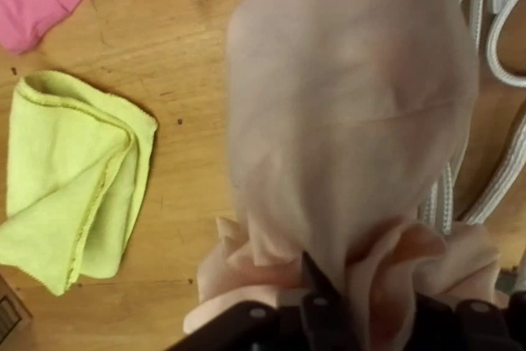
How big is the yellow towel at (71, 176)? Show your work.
True size: about 17.1 cm
Endpoints: (47, 287), (91, 87)
Apparent size = sqrt((91 - 47)^2 + (287 - 87)^2) = 205 px
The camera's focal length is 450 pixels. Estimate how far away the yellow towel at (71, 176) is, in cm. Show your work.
Distance = focal length * true size / apparent size = 450 * 17.1 / 205 = 37.5 cm
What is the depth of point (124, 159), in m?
0.362
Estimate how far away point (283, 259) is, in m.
0.154
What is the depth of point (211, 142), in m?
0.366
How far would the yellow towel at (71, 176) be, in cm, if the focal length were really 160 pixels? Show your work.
Distance = focal length * true size / apparent size = 160 * 17.1 / 205 = 13.3 cm
